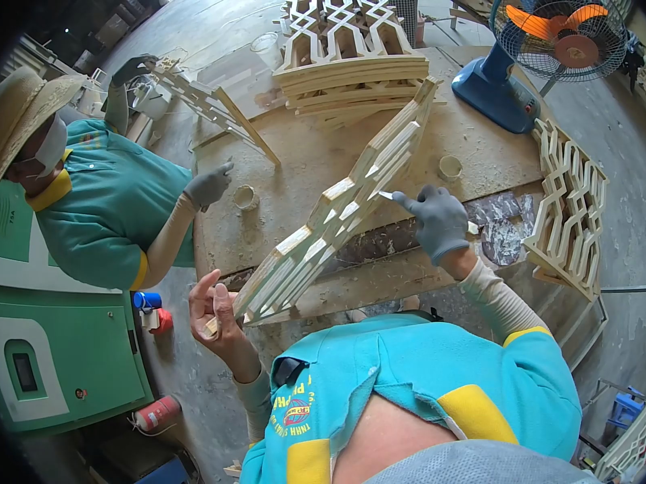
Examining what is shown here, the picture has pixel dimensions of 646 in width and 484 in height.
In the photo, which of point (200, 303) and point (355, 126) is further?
point (355, 126)

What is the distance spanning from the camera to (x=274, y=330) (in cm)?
144.5

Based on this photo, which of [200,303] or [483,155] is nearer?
[200,303]

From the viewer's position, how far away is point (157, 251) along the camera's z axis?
19.72 inches

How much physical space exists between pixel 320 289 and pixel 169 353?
172.1 cm

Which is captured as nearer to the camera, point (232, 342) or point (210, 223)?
point (232, 342)

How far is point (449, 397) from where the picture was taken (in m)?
0.145

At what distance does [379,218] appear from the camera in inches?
22.62

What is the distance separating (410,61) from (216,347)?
0.612 metres

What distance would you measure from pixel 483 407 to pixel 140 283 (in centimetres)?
66.2

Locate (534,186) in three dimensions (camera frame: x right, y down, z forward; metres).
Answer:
(0.580, -0.159, 0.487)

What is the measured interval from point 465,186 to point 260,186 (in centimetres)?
54.5

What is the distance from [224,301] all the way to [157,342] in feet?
6.143

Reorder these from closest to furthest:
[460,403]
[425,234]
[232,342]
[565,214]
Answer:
[460,403]
[232,342]
[425,234]
[565,214]

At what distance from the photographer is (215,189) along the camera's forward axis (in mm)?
558

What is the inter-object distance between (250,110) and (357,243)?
53.4 cm

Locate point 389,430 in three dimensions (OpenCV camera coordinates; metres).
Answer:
(0.052, 0.159, 0.159)

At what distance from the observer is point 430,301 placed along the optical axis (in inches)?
49.88

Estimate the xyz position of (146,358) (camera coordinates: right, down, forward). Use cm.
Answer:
(-153.2, 97.0, 154.4)

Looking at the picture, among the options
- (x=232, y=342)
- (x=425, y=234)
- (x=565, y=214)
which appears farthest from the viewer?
(x=565, y=214)

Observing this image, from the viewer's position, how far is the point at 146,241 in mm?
506

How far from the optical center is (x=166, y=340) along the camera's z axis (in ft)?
4.926

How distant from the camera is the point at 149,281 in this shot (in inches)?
19.91
